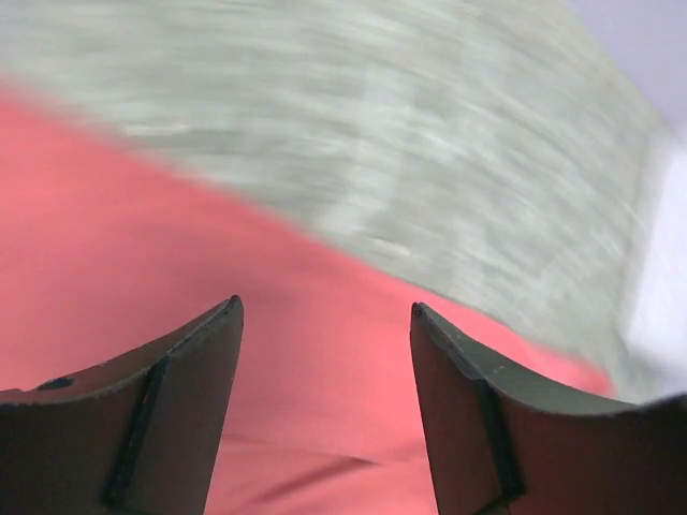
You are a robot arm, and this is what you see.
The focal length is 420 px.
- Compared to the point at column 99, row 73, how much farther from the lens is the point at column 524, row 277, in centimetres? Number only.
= 21.8
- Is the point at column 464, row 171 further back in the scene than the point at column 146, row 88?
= yes
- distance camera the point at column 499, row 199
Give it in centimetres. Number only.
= 38.7
